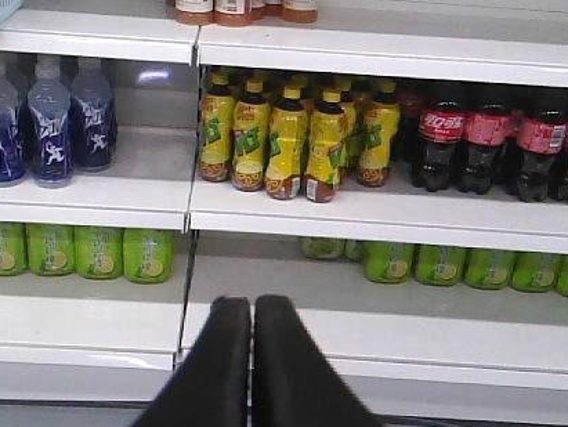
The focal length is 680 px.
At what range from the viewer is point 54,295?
53.31 inches

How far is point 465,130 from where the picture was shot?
128.7 centimetres

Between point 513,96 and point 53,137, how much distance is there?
837 millimetres

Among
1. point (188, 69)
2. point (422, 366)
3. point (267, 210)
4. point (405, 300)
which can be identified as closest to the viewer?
point (267, 210)

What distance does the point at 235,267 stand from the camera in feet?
4.359

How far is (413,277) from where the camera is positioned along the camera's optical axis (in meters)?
1.331

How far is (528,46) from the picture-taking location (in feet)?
3.849

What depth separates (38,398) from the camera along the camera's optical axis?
1.171 m

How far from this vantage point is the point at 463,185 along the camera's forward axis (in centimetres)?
133.4

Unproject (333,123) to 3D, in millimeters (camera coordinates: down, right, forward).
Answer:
(-155, 85, 1175)

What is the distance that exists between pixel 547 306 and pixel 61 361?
3.229ft

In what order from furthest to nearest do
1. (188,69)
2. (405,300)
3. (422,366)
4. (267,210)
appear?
(188,69) > (405,300) > (422,366) > (267,210)

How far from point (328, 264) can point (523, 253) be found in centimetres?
42.1

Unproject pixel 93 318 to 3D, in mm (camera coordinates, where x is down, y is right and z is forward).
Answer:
(179, -325, 1162)

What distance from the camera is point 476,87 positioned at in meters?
1.274

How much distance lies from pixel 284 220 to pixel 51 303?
556mm

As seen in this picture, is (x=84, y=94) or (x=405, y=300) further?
(x=405, y=300)

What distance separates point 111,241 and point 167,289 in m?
0.138

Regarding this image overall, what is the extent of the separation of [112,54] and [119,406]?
600 mm

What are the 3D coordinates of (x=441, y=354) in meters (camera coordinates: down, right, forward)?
(0.237, 0.264, 1.186)

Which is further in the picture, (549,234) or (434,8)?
(434,8)

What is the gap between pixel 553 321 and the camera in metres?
1.436

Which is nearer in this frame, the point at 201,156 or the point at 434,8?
the point at 201,156
